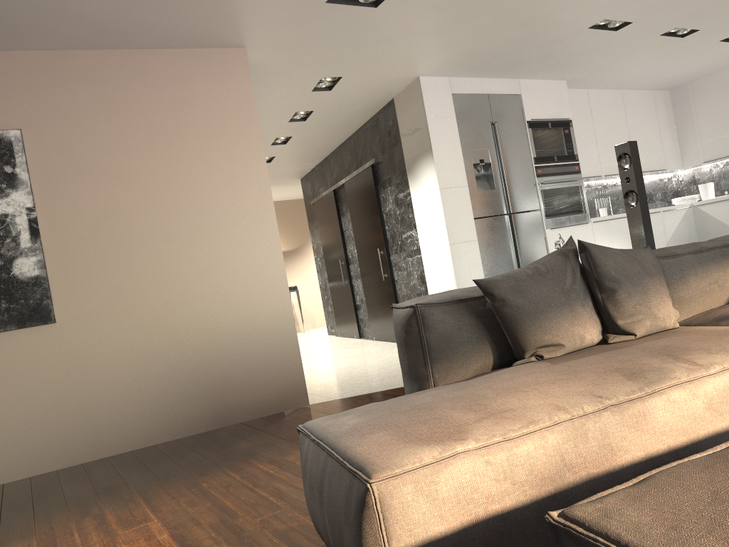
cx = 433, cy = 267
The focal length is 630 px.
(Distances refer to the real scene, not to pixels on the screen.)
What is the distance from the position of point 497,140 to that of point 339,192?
2.81 m

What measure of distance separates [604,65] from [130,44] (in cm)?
445

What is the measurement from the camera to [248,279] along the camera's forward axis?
4215mm

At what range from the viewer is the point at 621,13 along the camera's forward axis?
16.3 feet

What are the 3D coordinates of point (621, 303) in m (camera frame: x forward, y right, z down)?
(2.19, 0.66, 0.13)

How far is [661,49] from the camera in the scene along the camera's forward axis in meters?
6.17

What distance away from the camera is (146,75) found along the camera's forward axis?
13.3ft

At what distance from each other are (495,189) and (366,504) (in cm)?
490

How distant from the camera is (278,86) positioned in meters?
5.25

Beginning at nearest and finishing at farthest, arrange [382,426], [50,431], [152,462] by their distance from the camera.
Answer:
1. [382,426]
2. [152,462]
3. [50,431]

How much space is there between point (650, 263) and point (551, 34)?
335 centimetres

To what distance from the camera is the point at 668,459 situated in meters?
1.61

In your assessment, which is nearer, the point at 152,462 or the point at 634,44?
the point at 152,462

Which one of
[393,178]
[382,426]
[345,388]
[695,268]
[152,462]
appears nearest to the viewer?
[382,426]

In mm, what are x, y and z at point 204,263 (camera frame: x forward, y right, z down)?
(4106, -1499, -22)

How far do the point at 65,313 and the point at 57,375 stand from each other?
1.21ft

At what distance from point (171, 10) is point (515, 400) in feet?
10.4

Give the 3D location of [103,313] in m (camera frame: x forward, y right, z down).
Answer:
(3.84, -2.03, 0.29)

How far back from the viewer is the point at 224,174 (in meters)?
4.20

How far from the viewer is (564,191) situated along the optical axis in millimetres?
6550

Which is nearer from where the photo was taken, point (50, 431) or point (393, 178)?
point (50, 431)

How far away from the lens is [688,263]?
268 cm

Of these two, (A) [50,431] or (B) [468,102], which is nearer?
(A) [50,431]
